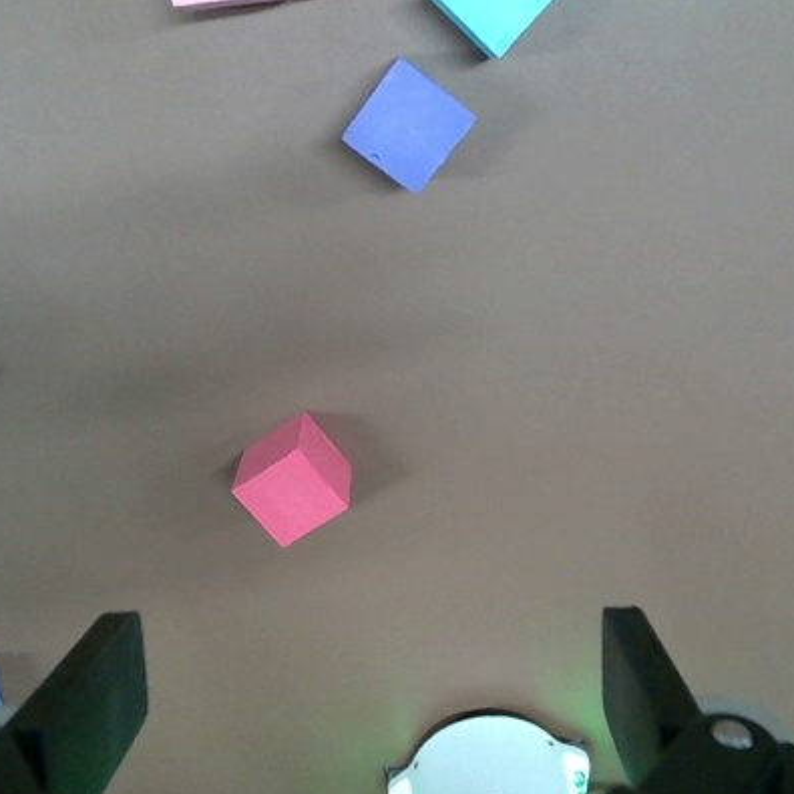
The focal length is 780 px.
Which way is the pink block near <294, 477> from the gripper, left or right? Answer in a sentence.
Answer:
With the gripper as reference, the pink block near <294, 477> sits to the left.
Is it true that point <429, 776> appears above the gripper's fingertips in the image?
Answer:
No.
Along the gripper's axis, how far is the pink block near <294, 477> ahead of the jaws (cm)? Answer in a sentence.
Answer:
Projected onto the approach axis, the distance from the fingertips to the pink block near <294, 477> comes to 37.3 cm.
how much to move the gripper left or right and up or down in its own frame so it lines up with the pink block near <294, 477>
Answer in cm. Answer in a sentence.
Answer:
Aligning the claw with the pink block near <294, 477> in gripper coordinates takes 7.8 cm left and 8.1 cm down.
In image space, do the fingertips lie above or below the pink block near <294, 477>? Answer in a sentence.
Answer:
The fingertips appear below the pink block near <294, 477> in the 2D image.
